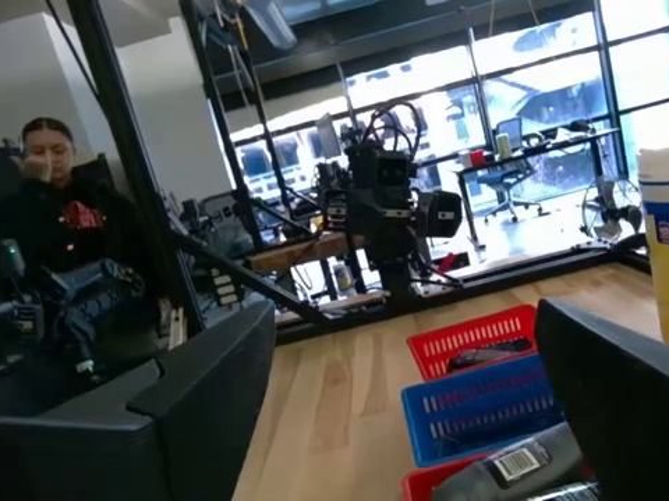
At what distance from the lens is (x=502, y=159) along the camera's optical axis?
3.788 m

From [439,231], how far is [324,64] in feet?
12.331

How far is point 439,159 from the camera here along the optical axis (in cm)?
388.4

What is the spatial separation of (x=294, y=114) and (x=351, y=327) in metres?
3.572

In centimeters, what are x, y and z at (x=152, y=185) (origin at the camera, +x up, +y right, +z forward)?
(10.3, -28.7, 74.6)

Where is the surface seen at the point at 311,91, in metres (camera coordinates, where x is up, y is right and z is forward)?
(1.409, -0.197, 4.040)

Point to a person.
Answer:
[48,196]

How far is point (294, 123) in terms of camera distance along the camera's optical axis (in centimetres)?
406.6

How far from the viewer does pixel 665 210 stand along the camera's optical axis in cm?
38.6

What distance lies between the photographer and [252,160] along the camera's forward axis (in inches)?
146.34

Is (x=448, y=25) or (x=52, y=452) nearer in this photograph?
(x=52, y=452)

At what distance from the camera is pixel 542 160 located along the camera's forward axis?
12.271ft

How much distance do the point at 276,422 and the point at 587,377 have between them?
0.501 meters

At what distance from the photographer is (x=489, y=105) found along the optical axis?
12.560ft

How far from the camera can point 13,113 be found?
11.274ft

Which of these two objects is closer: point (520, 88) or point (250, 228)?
point (250, 228)

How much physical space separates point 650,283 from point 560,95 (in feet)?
12.310

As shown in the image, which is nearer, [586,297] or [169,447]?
[169,447]
